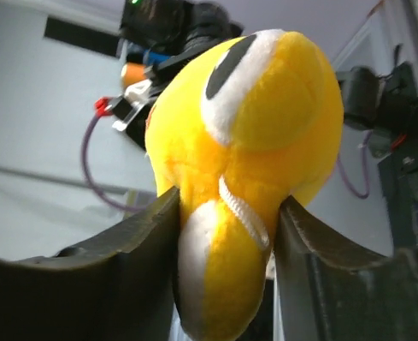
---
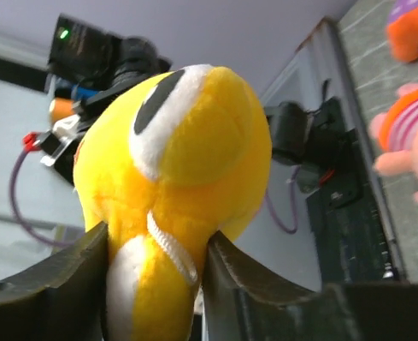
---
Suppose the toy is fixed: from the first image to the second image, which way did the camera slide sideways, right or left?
right
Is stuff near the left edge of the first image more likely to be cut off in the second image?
yes
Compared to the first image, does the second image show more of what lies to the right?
yes
